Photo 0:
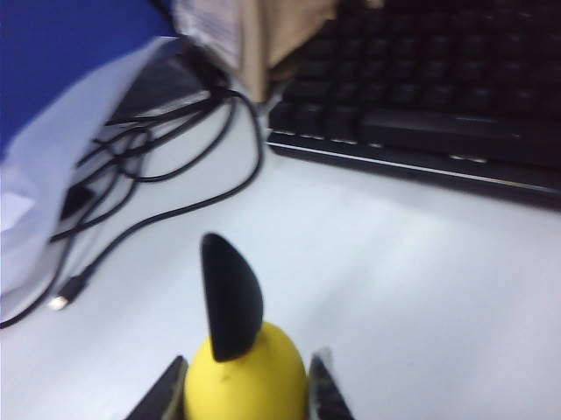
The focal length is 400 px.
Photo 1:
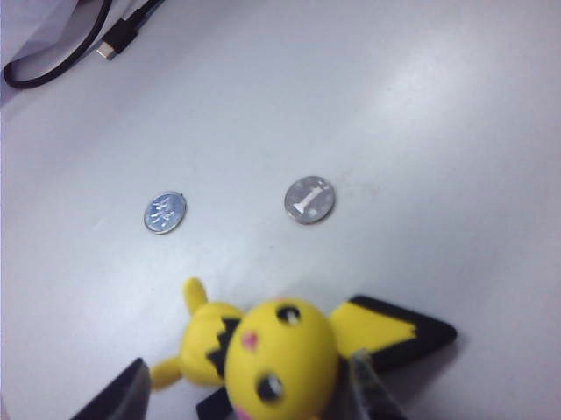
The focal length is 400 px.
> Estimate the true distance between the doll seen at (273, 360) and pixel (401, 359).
3.5 centimetres
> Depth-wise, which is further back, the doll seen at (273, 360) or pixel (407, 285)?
pixel (407, 285)
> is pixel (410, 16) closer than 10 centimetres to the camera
nope
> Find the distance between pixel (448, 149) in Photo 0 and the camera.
19.8 centimetres
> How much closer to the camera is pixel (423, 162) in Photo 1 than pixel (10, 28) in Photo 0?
18.7 centimetres
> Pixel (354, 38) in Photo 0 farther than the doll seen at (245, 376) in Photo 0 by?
18.0 centimetres
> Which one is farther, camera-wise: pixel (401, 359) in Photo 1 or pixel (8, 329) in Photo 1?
pixel (8, 329) in Photo 1
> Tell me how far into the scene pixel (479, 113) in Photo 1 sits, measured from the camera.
13.7 centimetres
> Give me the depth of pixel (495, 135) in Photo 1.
13.2 centimetres
